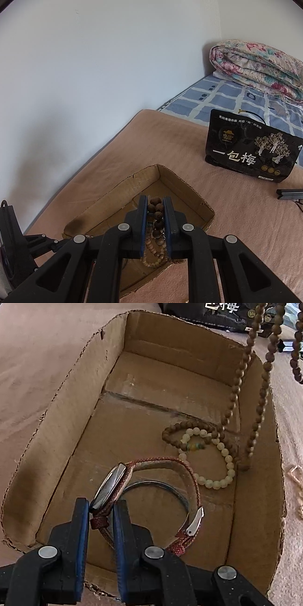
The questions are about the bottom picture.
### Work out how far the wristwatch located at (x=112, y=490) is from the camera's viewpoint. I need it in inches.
5 in

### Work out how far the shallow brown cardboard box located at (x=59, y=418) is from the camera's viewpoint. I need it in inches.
6 in

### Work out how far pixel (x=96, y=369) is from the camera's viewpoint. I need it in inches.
8 in

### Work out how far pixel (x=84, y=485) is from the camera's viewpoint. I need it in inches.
7 in

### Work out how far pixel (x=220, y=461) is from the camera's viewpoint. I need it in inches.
9 in

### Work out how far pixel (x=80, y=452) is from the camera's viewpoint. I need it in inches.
8 in

